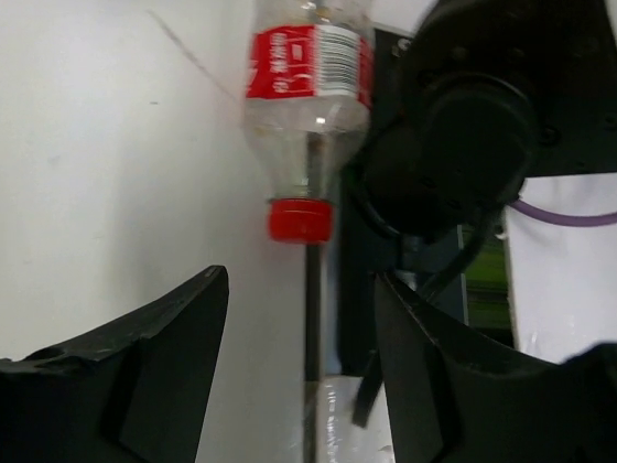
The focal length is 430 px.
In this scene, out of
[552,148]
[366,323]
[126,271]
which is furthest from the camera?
[366,323]

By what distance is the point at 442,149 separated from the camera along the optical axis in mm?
136

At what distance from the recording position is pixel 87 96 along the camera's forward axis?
207mm

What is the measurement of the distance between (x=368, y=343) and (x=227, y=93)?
149 millimetres

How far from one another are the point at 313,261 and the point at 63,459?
166 mm

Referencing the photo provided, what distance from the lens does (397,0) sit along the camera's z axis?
0.941 feet

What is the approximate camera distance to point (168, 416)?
3.73 inches

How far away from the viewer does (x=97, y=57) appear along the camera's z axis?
21.3cm

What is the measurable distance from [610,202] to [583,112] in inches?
9.64

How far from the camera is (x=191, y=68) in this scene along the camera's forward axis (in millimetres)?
228

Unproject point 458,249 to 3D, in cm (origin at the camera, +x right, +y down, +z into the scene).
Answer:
(8.4, 1.0, 24.1)

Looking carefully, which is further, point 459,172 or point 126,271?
point 126,271

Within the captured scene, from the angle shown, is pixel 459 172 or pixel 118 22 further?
pixel 118 22

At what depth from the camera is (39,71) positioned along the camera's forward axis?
0.665 ft

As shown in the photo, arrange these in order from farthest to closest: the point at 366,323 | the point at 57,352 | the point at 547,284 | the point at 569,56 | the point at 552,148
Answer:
the point at 547,284
the point at 366,323
the point at 552,148
the point at 569,56
the point at 57,352

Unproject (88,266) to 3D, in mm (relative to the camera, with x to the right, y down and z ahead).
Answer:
(-96, 15, 189)

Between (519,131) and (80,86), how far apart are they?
0.636ft

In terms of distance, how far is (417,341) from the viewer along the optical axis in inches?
3.42

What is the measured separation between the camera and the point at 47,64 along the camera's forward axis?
0.205 metres

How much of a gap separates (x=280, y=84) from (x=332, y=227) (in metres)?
0.069

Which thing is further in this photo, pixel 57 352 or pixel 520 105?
pixel 520 105

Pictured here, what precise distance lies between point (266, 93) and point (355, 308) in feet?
0.364

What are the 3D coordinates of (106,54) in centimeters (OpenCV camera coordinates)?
(-10.0, -8.8, 21.5)
